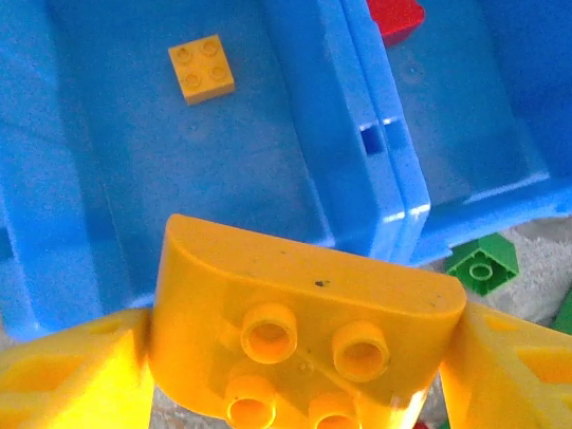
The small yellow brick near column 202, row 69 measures three centimetres across.
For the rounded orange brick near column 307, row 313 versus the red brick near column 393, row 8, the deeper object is the red brick.
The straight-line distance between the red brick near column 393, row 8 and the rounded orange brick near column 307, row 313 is twenty-three centimetres.
